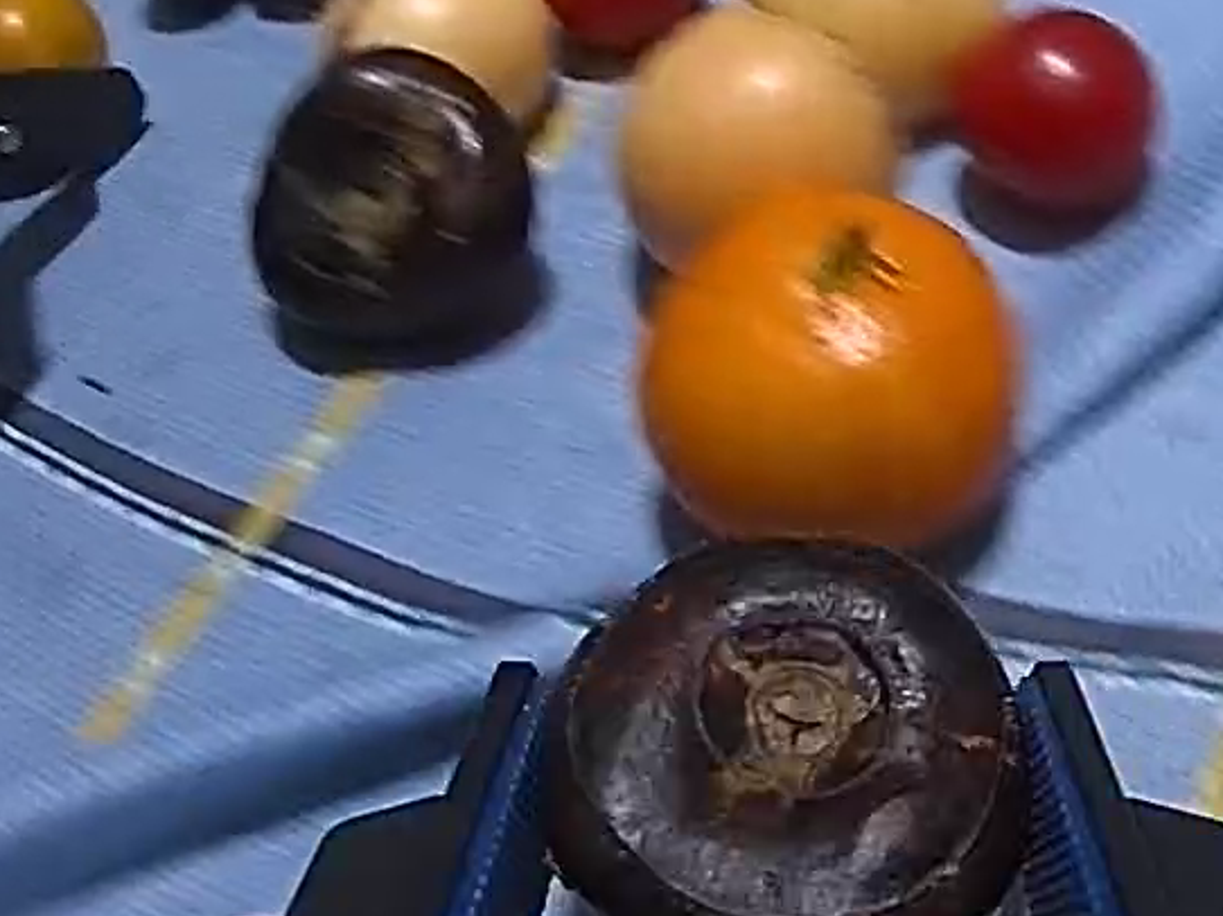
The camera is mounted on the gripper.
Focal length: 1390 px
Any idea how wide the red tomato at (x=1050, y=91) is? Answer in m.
0.029 meters
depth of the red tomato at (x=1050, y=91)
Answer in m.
0.191 meters
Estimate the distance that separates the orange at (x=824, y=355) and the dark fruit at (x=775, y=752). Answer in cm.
5.4 centimeters
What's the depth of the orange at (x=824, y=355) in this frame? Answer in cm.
15.1 centimeters
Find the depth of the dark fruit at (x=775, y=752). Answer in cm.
10.6 centimeters
